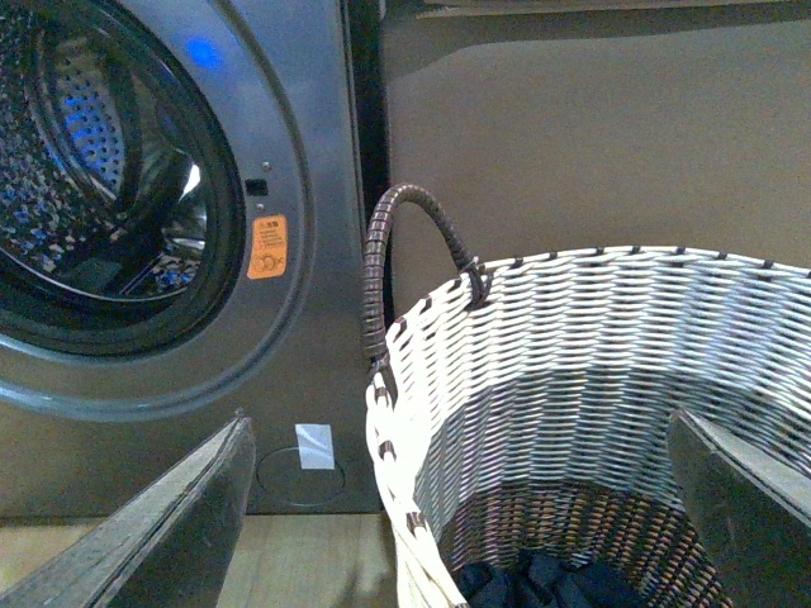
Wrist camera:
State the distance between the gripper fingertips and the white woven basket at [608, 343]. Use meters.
0.408
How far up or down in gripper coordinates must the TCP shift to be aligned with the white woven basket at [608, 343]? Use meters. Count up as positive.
-0.191
